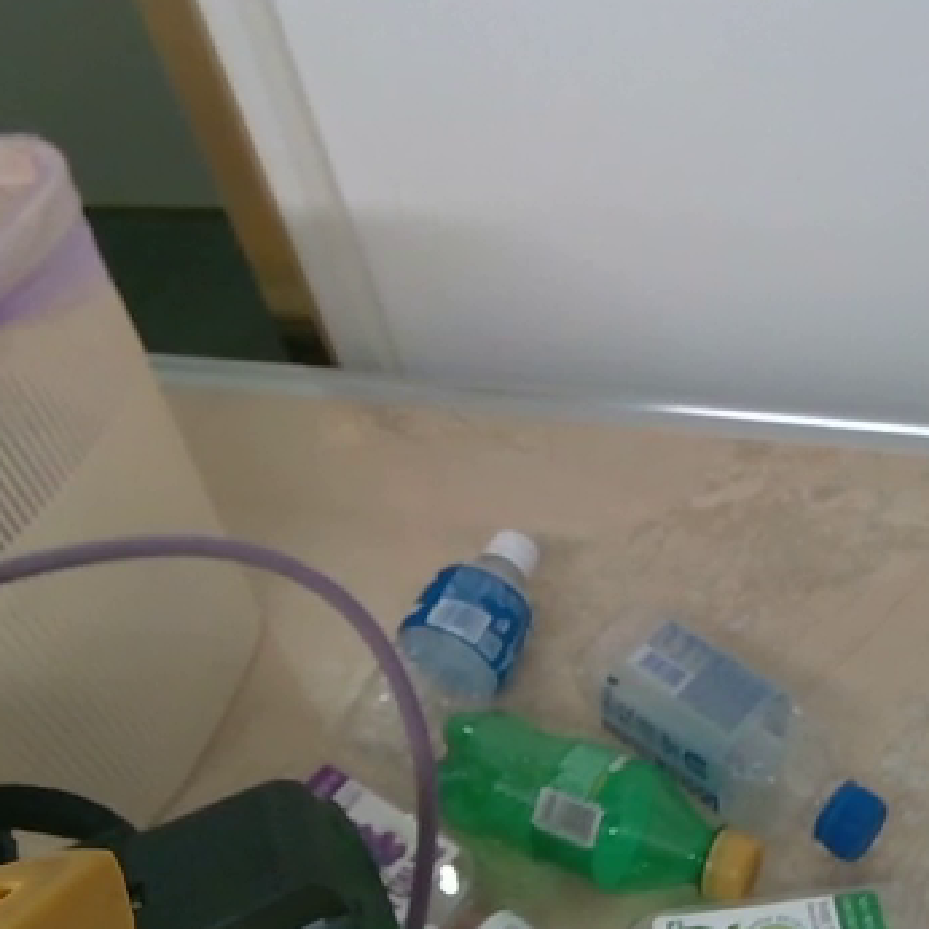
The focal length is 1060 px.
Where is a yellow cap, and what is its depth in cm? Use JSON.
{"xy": [731, 865], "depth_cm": 44.7}
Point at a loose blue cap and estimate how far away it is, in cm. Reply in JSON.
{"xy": [849, 817], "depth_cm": 45.9}
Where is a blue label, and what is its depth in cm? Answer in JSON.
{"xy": [696, 704], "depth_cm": 49.8}
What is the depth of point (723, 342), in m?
0.781
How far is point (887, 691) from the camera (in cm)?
54.5
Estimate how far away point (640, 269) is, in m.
0.763
